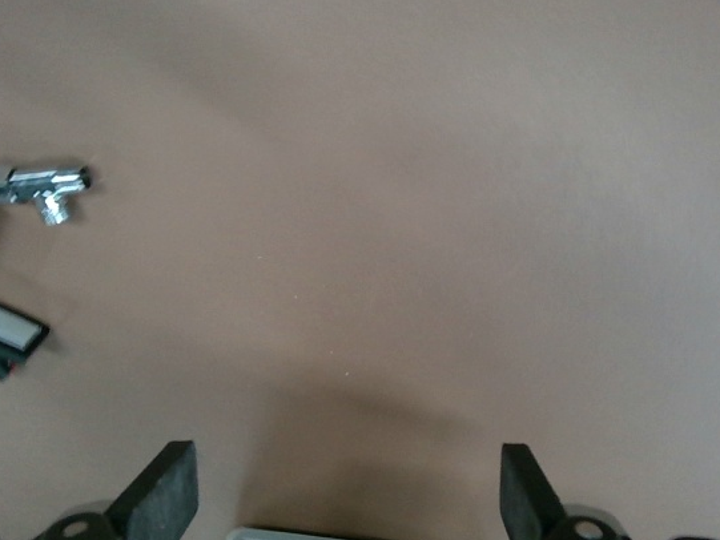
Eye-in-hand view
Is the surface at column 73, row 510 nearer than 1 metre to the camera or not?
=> Yes
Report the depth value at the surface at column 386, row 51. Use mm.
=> Around 325 millimetres
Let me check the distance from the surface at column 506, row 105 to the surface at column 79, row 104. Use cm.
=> Around 27.9 centimetres
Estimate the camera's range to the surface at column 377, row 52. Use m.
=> Around 0.326 metres
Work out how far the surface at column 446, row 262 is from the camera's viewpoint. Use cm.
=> Around 39.3 centimetres
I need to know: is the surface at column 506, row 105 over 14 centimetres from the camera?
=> Yes
